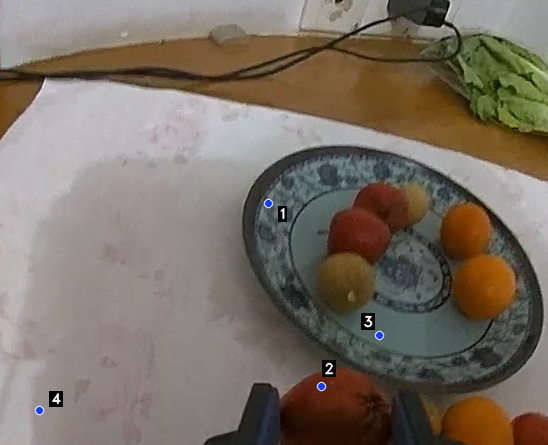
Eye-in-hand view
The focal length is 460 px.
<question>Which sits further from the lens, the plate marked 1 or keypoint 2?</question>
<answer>The plate marked 1.</answer>
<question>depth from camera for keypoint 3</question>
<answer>About 208 mm.</answer>
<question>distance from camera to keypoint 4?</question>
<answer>About 152 mm.</answer>
